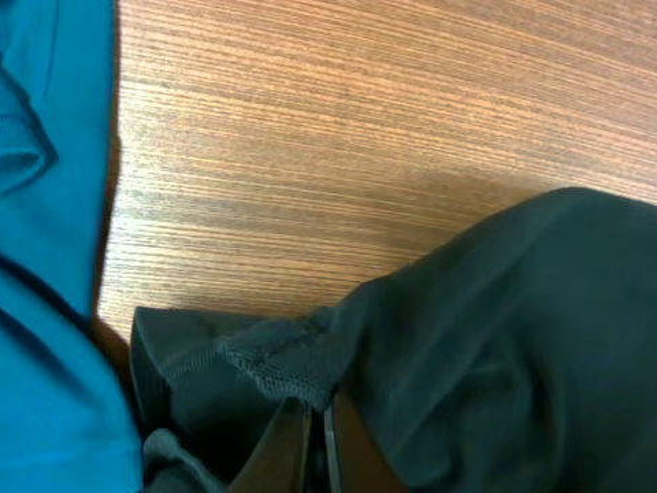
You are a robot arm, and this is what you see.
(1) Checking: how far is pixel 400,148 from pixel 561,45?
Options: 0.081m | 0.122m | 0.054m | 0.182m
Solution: 0.122m
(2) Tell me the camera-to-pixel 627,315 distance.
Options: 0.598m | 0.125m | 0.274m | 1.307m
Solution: 0.274m
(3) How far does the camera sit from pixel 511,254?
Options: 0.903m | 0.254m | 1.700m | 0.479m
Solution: 0.254m
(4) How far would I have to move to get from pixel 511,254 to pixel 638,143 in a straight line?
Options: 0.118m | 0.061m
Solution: 0.118m
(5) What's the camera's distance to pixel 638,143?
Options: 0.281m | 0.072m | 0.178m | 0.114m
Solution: 0.281m
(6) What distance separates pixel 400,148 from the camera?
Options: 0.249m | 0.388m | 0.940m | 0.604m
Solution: 0.249m
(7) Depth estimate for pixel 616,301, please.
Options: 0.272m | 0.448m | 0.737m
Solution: 0.272m
